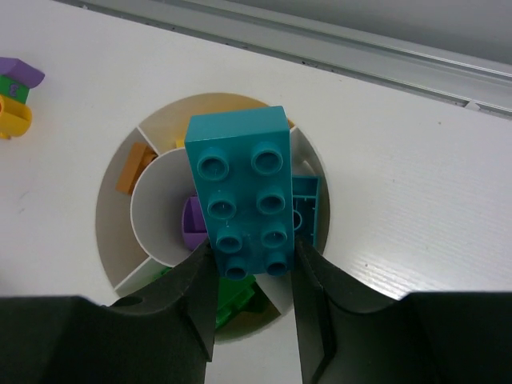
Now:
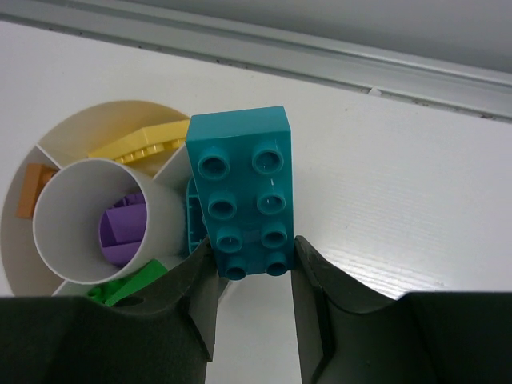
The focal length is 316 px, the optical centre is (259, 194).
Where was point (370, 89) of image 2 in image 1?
[467, 102]
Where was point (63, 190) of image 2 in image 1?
[159, 173]
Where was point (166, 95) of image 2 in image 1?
[249, 92]
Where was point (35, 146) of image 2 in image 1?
[136, 128]
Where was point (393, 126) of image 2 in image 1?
[490, 144]
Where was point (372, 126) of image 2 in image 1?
[465, 142]
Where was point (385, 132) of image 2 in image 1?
[480, 149]
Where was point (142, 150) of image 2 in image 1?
hidden
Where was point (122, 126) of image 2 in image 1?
hidden
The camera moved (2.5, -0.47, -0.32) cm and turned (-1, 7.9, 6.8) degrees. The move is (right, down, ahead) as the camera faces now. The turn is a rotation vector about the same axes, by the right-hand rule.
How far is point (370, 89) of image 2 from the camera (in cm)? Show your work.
In image 1: (467, 102)
Lens distortion: small
With the camera's turn undone = (467, 102) rotated by (1, -7.9, -6.8) degrees = (399, 83)
Parallax in x = 399 - 370 = 29 px
Pixels from centre = 399 - 259 = 140 px
Depth = (focal length * move right - pixels from centre * move ahead) / parallax = (316 * 2.5 - 140 * (-0.32)) / 29 = (790 - (-44.8)) / 29 = 834.8 / 29 = 28.8 cm
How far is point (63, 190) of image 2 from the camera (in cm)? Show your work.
In image 1: (159, 173)
Lens distortion: small
With the camera's turn undone = (159, 173) rotated by (1, -7.9, -6.8) degrees = (106, 181)
Parallax in x = 106 - 63 = 43 px
Pixels from centre = 106 - 259 = -153 px
Depth = (focal length * move right - pixels from centre * move ahead) / parallax = (316 * 2.5 - (-153) * (-0.32)) / 43 = (790 - 48.96) / 43 = 741.04 / 43 = 17.2 cm
